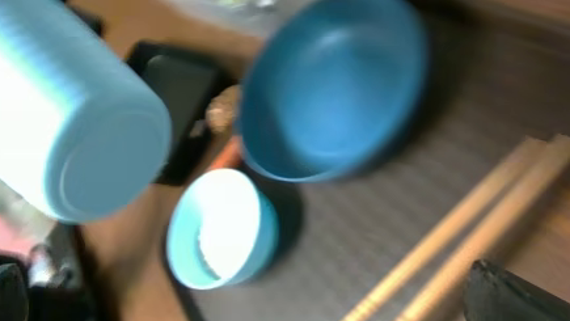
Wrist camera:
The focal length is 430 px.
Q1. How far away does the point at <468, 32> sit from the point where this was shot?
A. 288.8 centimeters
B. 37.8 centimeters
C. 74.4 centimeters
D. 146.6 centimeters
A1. B.

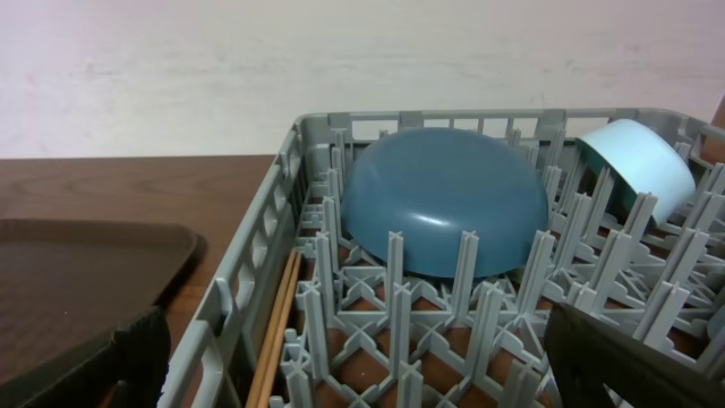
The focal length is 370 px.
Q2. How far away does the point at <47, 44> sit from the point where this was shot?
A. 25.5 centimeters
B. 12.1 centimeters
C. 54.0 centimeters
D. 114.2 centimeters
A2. C.

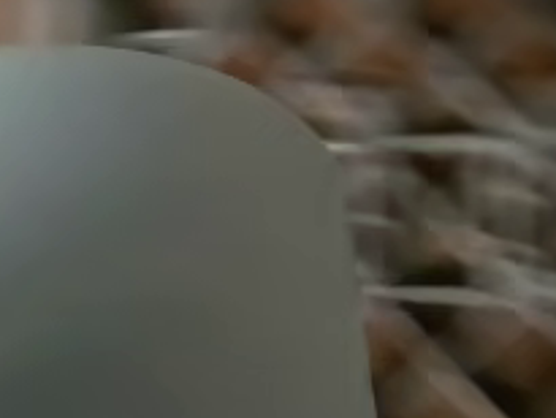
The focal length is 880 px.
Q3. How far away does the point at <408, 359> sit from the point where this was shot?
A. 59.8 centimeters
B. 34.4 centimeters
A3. B.

